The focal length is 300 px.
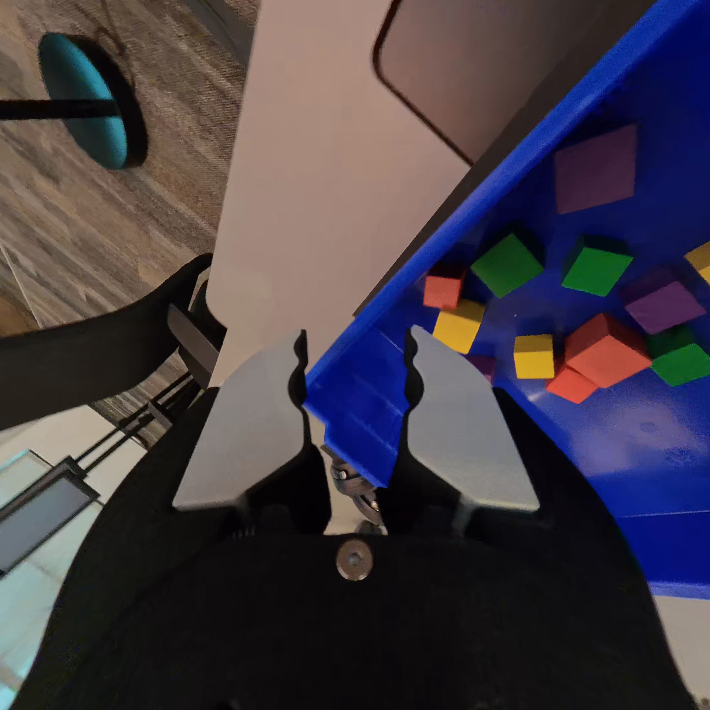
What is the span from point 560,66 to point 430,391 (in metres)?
0.147

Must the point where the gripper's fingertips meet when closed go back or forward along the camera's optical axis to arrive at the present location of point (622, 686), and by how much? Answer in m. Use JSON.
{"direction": "back", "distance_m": 0.106}

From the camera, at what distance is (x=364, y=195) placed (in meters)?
0.188

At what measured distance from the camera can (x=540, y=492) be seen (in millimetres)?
63

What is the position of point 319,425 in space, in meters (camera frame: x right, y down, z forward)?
(-0.054, 0.107, 0.454)

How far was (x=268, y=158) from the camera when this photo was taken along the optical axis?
0.660 ft

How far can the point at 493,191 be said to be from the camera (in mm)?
73

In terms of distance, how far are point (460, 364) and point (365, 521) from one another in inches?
23.97

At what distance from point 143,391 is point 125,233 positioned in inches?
73.96

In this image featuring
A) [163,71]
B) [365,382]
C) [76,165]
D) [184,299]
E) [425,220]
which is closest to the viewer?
[425,220]

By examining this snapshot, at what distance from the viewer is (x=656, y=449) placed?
0.201m

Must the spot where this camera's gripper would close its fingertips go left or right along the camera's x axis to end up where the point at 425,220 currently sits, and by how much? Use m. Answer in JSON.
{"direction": "right", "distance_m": 0.042}

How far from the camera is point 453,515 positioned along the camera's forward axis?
64mm

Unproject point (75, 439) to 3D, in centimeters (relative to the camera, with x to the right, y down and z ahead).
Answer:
(-349.6, 105.7, 372.8)

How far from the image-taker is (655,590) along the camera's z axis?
211 mm

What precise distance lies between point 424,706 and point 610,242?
0.183 meters

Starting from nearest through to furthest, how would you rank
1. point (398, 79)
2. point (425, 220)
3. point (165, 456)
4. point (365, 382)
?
point (165, 456) < point (398, 79) < point (425, 220) < point (365, 382)

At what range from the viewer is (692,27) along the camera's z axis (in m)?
0.101

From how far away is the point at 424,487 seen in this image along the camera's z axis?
6.9cm

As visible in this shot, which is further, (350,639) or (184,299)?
(184,299)

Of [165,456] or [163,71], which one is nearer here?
[165,456]

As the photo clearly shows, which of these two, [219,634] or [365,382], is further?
[365,382]

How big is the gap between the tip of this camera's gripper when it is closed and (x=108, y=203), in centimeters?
188.3

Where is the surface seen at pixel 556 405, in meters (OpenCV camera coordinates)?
(0.145, 0.037, 0.215)

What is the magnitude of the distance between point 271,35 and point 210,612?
0.785 ft

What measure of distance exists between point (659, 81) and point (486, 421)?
14.7cm

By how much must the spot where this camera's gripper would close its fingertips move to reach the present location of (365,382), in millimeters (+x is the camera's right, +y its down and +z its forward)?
(7, 30, 72)
